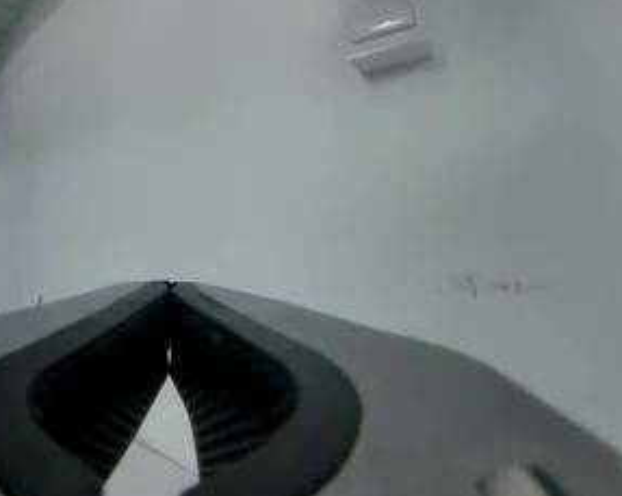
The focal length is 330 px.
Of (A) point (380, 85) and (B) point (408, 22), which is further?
(A) point (380, 85)

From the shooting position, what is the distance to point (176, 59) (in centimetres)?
47.3

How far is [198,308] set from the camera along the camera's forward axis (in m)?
0.088

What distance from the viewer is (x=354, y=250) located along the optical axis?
361mm

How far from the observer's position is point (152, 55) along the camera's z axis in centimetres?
50.6

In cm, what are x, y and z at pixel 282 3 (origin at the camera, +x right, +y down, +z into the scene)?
(-1.5, -33.2, 37.8)

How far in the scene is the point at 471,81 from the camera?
0.299m

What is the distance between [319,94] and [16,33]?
91.19 inches

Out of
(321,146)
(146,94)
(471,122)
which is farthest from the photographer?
(146,94)

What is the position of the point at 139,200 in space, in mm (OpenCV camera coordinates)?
(-288, -69, 511)

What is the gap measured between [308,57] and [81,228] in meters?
0.595

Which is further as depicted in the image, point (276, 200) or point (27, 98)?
point (27, 98)

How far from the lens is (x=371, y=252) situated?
354mm

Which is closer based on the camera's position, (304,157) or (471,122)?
(471,122)

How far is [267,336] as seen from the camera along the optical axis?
7.8 cm

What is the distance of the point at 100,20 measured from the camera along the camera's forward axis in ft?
2.033

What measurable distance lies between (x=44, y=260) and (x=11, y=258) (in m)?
0.319

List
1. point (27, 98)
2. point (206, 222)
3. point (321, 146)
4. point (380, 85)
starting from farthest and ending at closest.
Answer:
point (27, 98)
point (206, 222)
point (321, 146)
point (380, 85)

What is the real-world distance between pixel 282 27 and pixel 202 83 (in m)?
0.160

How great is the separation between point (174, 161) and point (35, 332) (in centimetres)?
47.1

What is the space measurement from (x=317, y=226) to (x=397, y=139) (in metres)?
0.123

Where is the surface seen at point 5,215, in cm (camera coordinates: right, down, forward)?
(-112.9, -2.8, 90.2)

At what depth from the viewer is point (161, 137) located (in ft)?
1.604
